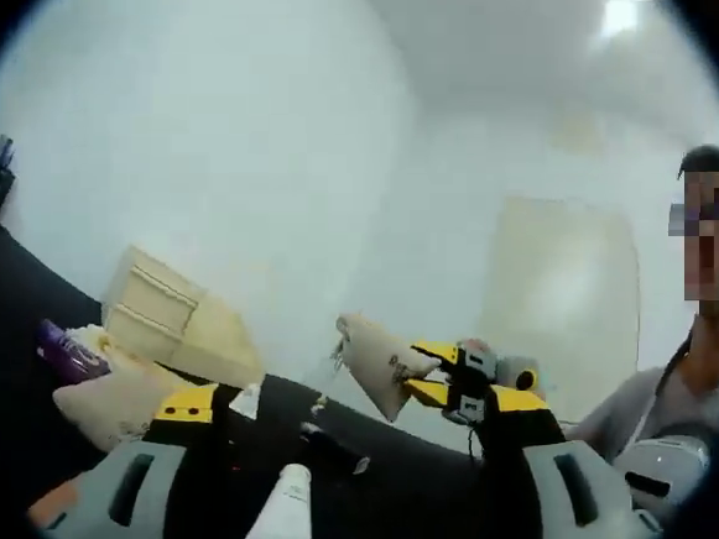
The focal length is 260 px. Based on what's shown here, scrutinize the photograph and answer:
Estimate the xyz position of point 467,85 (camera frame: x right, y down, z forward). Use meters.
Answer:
(0.626, -1.052, 1.138)

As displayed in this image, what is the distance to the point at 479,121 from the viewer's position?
111.0cm

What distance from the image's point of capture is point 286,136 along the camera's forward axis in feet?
2.293

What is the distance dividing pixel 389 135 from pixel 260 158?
745mm

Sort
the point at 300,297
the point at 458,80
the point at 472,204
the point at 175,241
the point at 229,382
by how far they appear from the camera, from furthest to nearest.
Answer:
the point at 458,80 → the point at 472,204 → the point at 300,297 → the point at 175,241 → the point at 229,382

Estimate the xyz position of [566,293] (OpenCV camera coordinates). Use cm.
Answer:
(64.1, 7.3, 62.3)

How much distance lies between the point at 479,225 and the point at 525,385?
0.766 m

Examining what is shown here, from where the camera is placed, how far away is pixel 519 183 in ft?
2.831

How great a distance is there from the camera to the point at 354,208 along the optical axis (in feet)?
3.340

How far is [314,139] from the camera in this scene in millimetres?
795

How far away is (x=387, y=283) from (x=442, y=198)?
424 millimetres

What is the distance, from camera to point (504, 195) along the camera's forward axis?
0.876 meters

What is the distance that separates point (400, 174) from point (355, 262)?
0.492 metres

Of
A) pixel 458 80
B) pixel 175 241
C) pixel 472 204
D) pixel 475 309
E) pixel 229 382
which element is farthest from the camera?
pixel 458 80

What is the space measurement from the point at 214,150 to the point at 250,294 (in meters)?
0.402

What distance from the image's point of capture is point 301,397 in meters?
0.634

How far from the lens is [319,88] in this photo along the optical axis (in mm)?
763

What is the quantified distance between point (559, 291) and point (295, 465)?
2.704ft

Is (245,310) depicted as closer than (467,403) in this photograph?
No

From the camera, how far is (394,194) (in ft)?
3.776

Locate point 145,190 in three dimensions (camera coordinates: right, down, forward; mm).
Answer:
(-455, -170, 402)

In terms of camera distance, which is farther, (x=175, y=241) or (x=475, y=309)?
(x=475, y=309)

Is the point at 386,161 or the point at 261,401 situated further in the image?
the point at 386,161
